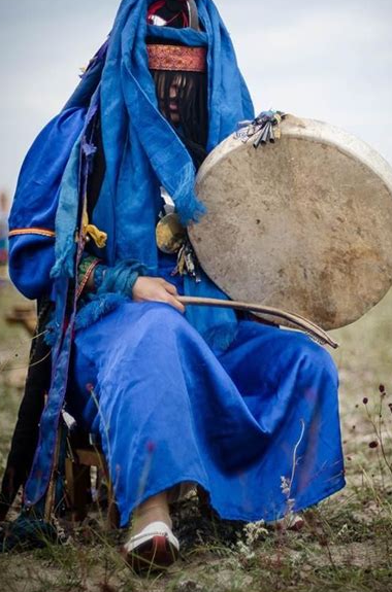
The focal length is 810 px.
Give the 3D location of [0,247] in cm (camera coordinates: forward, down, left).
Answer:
(1692, -102, 409)

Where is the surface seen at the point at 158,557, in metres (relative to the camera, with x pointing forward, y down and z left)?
(2.52, 0.81, 0.12)

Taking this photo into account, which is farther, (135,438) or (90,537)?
(90,537)

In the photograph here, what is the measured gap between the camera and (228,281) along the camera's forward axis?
3160 mm

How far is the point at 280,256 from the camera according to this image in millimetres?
3097

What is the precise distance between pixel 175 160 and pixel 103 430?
104 centimetres

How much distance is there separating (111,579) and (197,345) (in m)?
0.80

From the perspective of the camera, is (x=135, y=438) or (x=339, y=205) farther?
(x=339, y=205)

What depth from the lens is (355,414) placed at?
527 centimetres

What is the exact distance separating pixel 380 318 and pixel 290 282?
25.6 ft

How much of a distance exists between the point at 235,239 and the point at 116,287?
51 centimetres

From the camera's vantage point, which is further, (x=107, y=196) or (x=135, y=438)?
(x=107, y=196)

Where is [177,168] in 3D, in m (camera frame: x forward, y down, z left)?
(3.02, -0.48, 0.07)

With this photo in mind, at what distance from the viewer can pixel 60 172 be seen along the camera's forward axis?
3113 mm

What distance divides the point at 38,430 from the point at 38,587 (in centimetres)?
72

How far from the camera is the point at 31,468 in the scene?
3.03m

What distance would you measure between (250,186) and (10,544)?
1.55 metres

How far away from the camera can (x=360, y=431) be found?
190 inches

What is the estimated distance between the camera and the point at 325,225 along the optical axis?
3.00 meters

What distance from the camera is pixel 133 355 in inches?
104

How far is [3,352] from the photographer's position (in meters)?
7.99
